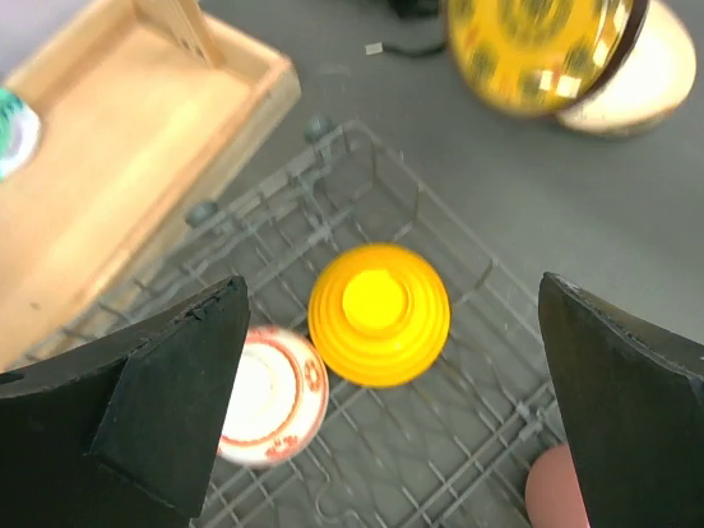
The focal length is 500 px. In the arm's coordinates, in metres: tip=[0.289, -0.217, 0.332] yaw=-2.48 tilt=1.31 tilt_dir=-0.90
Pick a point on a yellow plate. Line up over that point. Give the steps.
Yellow plate: at (379, 301)
Going straight down, the gripper lands at: (404, 396)
Error right in the picture: about -0.019 m
Error up in the picture: about 0.067 m
Picture right, in the arm's axes = (cos(yaw), sin(yaw)) = (cos(-2.48), sin(-2.48)) = (-0.789, -0.614)
Picture up, in the arm's axes = (-sin(yaw), cos(yaw)) = (0.614, -0.789)
Move = error right * picture right + error up * picture up = -0.019 * (-0.789, -0.614) + 0.067 * (0.614, -0.789) = (0.056, -0.041) m
Goal = tip + move = (0.289, -0.217) + (0.056, -0.041) = (0.345, -0.258) m
Length of the move = sqrt(0.056^2 + (-0.041)^2) = 0.069 m
Lined up already (within 0.02 m)? 0.069 >= 0.02, so no
